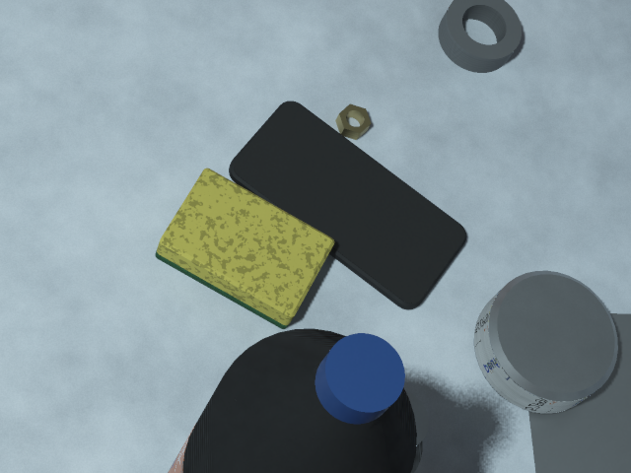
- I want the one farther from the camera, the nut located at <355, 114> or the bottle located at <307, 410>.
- My answer is the nut.
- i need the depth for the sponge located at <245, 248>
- That's 0.812 meters.
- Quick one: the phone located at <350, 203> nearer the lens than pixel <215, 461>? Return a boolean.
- False
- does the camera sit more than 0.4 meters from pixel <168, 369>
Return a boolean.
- True
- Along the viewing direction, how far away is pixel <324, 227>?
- About 0.850 meters.
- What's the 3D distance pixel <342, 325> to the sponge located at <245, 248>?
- Estimated: 0.079 meters.
